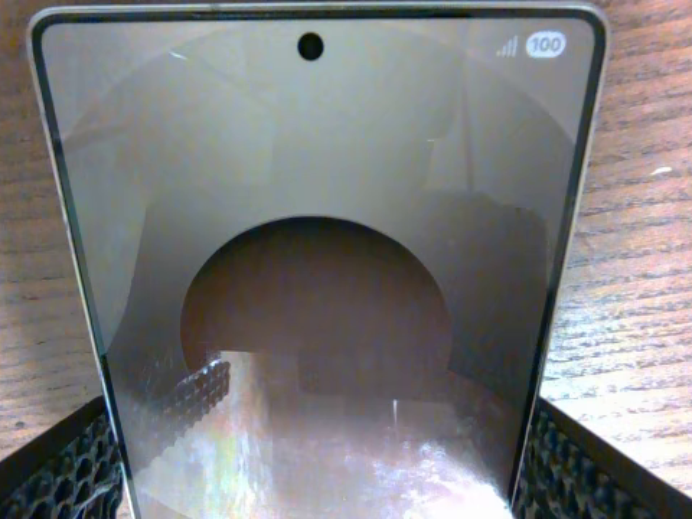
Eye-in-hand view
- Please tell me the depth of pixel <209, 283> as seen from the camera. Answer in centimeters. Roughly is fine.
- I'd estimate 8 cm.
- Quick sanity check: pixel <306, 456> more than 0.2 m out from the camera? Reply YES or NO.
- NO
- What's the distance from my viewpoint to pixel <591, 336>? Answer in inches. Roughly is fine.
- Pixel <591, 336> sits about 4 in away.
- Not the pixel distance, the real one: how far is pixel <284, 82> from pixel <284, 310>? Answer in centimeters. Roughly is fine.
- Straight line: 4 cm.
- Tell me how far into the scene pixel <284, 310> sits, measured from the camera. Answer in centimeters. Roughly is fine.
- Around 8 cm.
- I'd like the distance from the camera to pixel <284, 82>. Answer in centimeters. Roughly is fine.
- Looks like 7 cm.
